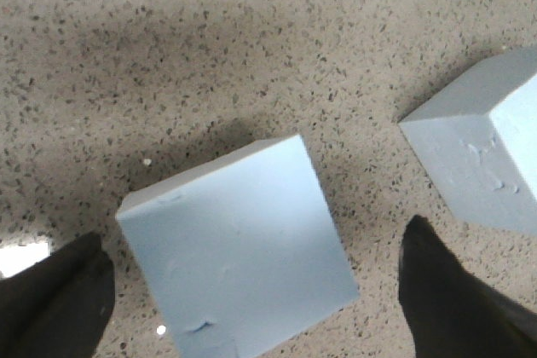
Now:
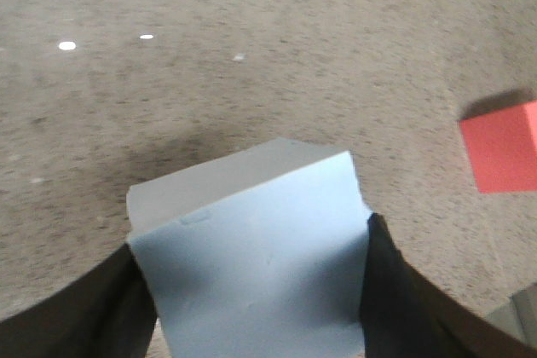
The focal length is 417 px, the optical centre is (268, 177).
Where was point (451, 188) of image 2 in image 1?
out of view
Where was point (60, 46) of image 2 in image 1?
out of view
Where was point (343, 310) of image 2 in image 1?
moved
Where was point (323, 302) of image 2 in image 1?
moved
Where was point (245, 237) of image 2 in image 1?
moved
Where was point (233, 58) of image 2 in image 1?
out of view
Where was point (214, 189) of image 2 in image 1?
moved
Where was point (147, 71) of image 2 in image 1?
out of view
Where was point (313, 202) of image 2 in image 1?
moved
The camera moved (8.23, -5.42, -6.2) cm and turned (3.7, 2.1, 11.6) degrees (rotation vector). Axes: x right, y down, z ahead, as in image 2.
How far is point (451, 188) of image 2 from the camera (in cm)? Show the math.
In image 1: out of view, so can't triangulate
Depth ~ 32.7 cm
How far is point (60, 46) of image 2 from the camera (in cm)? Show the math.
In image 1: out of view, so can't triangulate
Depth ~ 25.3 cm
